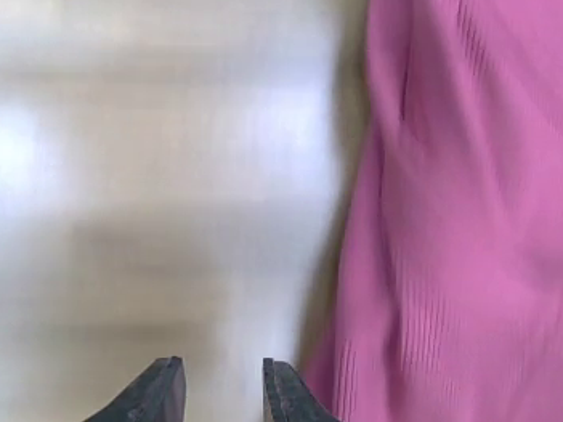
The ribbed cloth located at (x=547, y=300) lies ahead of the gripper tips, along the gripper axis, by 4 cm.
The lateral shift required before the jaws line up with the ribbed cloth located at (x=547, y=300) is 10 cm right.
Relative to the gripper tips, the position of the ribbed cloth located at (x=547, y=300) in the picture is higher.
